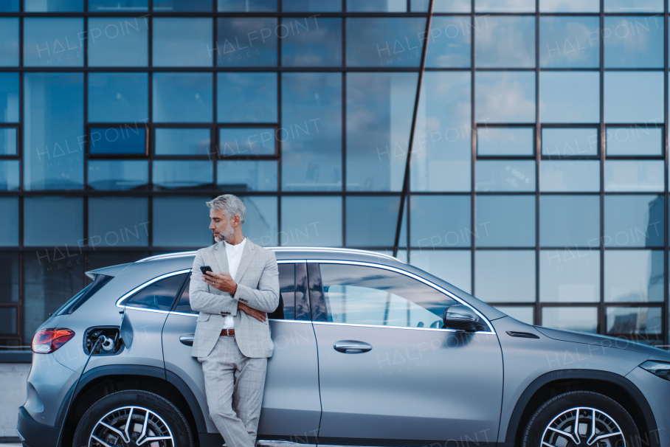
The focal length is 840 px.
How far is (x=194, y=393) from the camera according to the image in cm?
585

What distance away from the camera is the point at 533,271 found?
1596 centimetres

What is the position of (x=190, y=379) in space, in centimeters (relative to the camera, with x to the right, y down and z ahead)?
(-99, 107, 585)

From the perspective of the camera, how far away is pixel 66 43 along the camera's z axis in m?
16.4

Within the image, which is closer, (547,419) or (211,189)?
(547,419)

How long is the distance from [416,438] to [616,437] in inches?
54.4

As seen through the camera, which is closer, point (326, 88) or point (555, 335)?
point (555, 335)

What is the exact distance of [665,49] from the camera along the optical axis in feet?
52.3

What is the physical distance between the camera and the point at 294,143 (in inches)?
638

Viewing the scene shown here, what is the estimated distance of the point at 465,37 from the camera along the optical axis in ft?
53.0

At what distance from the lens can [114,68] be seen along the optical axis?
1628 cm

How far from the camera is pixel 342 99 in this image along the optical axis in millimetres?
16267

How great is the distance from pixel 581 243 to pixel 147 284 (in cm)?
1156

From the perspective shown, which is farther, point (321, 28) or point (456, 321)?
point (321, 28)

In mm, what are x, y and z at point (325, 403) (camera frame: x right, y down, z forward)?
(-66, 1230, 5769)

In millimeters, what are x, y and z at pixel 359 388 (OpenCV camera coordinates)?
(170, 1128, 5777)

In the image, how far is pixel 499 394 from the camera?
227 inches

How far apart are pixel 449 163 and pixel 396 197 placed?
1211 mm

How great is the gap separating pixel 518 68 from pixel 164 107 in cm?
685

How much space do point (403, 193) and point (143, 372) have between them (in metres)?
10.6

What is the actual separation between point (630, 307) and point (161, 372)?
40.2 ft
